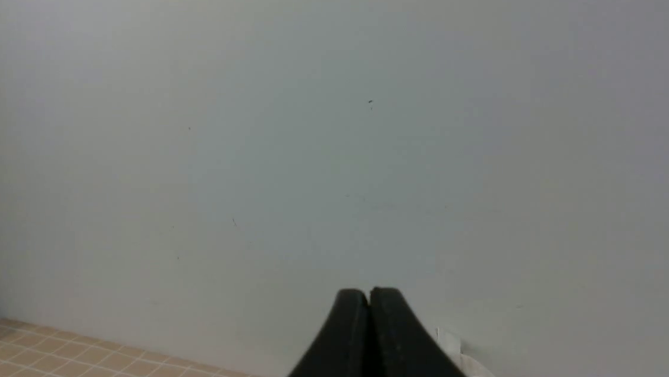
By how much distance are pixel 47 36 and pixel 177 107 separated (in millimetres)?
192

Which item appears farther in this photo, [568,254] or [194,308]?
[194,308]

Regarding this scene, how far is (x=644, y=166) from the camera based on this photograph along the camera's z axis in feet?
1.713

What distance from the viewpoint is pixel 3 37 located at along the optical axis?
27.39 inches

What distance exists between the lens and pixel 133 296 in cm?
77.2

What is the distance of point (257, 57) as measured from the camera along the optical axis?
23.66 inches

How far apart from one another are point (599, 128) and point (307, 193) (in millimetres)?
317

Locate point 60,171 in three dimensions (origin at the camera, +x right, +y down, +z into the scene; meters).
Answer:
(-0.372, -0.023, 0.737)

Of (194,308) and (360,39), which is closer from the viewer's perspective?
(360,39)

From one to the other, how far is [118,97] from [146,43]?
0.084 metres

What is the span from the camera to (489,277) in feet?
1.979

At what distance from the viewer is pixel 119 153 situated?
2.290 feet

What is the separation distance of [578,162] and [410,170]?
0.168 metres

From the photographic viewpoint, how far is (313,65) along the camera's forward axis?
58.5 cm

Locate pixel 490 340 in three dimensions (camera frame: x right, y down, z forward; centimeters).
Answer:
(18.1, 17.7, 62.9)

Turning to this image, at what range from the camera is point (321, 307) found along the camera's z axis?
68.3 centimetres

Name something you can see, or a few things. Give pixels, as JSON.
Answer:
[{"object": "bag", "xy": [471, 371]}]
